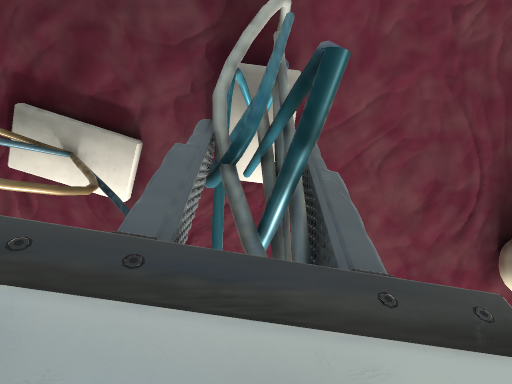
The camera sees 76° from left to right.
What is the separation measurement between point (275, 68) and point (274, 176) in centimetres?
5.8

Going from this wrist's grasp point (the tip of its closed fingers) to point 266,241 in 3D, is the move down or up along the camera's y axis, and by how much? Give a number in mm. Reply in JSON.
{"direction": "down", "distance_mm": 50}

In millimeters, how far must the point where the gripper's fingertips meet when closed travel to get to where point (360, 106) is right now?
289

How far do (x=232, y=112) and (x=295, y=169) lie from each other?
309 mm

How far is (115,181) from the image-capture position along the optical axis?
0.45 metres

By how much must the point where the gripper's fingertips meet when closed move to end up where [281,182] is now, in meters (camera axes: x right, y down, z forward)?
(0.010, 0.025, -0.089)

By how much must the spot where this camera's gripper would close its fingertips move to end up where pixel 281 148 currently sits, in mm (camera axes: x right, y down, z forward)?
(16, 3, -11)

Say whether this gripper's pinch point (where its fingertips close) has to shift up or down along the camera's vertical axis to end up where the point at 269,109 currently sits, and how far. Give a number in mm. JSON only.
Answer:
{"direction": "up", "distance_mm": 67}

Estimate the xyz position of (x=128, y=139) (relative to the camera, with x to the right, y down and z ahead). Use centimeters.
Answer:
(-17.2, -7.1, 44.0)

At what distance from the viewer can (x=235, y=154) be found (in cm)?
15.5

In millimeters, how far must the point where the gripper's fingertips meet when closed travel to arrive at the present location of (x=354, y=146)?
288

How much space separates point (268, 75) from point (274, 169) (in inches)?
2.08

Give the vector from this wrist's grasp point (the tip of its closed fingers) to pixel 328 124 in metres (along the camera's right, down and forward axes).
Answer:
(0.100, -0.064, 0.243)

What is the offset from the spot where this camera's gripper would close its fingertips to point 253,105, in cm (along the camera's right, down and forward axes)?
(-0.1, -1.2, -5.3)

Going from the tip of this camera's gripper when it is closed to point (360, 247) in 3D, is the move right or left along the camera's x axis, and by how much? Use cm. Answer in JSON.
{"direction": "right", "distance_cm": 3.6}

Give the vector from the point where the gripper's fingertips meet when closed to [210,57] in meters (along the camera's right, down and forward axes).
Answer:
(-0.059, -0.147, 0.220)

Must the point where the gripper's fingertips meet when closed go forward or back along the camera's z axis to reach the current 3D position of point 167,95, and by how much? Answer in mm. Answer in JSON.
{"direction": "forward", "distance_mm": 233}

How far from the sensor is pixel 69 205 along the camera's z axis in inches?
18.96

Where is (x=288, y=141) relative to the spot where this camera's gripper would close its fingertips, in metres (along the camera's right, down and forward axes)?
(0.016, 0.005, -0.053)

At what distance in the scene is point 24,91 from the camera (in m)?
0.44
